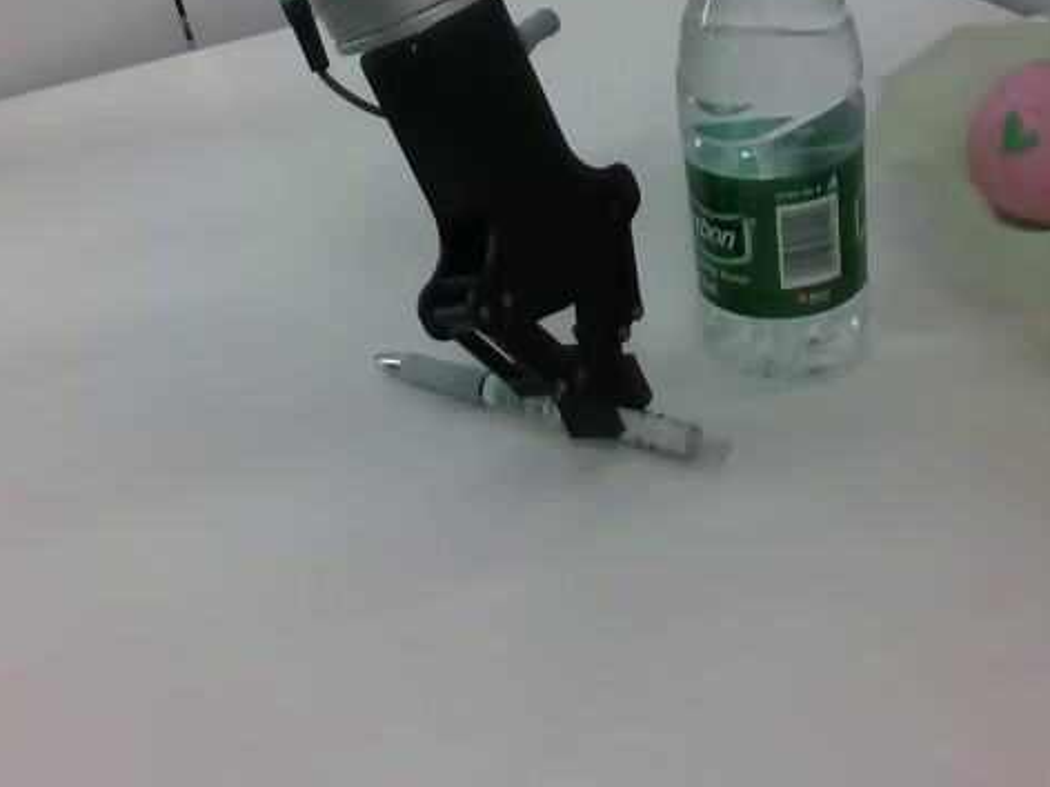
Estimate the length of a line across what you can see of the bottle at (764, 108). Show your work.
Actual size ~ 5.7 cm
Opposite edges: (681, 111), (864, 106)
Size in the image = sqrt((864 - 681)**2 + (111 - 106)**2) = 183 px
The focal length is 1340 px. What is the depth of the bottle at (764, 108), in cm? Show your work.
Distance = focal length * actual size / size in the image = 1340 * 5.7 / 183 = 41.7 cm
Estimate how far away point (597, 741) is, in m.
0.35
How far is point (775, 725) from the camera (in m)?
0.35
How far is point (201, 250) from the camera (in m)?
0.63
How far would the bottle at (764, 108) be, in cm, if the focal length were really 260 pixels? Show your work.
Distance = focal length * actual size / size in the image = 260 * 5.7 / 183 = 8.1 cm
